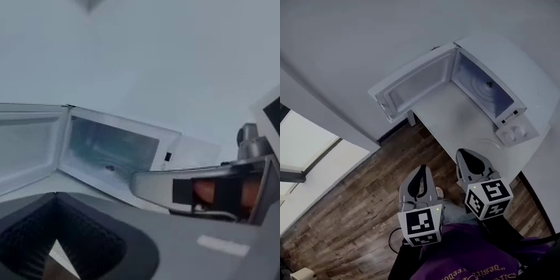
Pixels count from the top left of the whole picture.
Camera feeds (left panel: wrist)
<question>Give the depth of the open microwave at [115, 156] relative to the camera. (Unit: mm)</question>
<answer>746 mm</answer>
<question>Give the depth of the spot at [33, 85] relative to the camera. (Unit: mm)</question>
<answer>533 mm</answer>
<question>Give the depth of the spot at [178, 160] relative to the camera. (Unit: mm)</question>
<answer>414 mm</answer>
